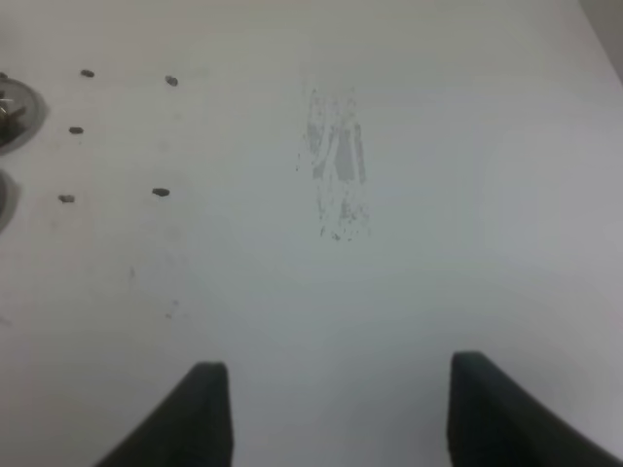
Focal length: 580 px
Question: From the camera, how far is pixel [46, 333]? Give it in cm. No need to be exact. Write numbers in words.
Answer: Thirty-nine centimetres

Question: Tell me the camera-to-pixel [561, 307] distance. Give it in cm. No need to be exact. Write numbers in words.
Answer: Forty-one centimetres

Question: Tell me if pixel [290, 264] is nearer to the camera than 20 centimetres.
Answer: No

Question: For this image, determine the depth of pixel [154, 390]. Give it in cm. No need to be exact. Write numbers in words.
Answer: Thirty-seven centimetres

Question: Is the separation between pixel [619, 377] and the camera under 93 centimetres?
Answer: Yes

